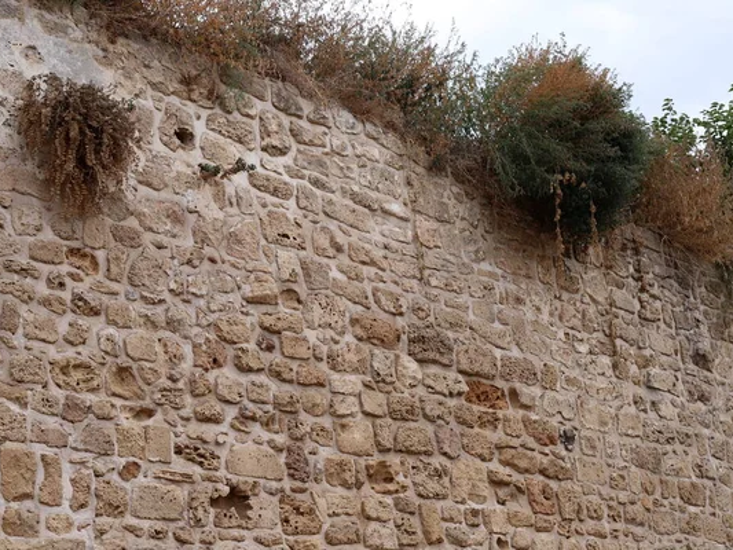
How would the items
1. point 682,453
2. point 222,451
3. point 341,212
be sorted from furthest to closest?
point 682,453
point 341,212
point 222,451

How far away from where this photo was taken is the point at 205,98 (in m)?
6.02

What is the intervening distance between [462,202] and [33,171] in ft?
9.17

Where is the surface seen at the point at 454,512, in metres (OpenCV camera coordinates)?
(0.45, 1.22, 6.30)

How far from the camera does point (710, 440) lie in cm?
821

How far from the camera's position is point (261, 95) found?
6.30 meters

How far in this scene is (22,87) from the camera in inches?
209

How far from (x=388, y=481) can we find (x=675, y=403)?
2797 millimetres

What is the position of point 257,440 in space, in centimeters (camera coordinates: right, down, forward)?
(-49, 75, 558)

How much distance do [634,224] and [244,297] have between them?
3565mm

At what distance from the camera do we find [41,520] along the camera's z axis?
4771 millimetres

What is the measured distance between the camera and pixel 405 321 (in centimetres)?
649

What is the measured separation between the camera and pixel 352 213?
647cm

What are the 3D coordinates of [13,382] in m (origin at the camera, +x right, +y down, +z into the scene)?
(-1.40, 0.43, 4.87)

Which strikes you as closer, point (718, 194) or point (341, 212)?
point (341, 212)

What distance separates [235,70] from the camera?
244 inches

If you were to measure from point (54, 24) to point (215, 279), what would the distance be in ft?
4.46

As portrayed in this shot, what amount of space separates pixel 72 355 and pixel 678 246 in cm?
498

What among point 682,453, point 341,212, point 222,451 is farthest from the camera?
point 682,453

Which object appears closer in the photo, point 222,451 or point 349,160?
point 222,451

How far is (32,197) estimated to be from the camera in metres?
5.18

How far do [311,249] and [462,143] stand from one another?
1.61 m
